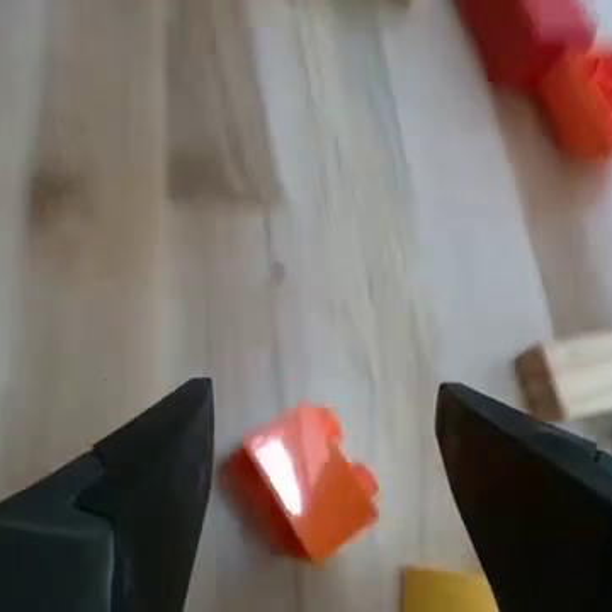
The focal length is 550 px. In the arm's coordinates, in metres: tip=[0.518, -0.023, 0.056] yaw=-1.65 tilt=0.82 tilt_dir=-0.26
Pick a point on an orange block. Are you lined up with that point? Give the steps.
Orange block: pixel (306, 492)
Going straight down, the gripper lands at: (290, 441)
Offset right in the image ≈ 0.005 m
Offset up in the image ≈ -0.012 m
Image right, in the arm's axes = (cos(yaw), sin(yaw)) = (cos(-1.65), sin(-1.65)) = (-0.079, -0.997)
Image up, in the arm's axes = (-sin(yaw), cos(yaw)) = (0.997, -0.079)
Move = offset right × image right + offset up × image up = 0.005 × (-0.079, -0.997) + (-0.012) × (0.997, -0.079) = (-0.012, -0.004) m
Target = tip + move = (0.518, -0.023) + (-0.012, -0.004) = (0.506, -0.027) m
Length of the move = √((-0.012)² + (-0.004)²) = 0.013 m
Lined up (within 0.02 m)? 0.013 < 0.02, so yes
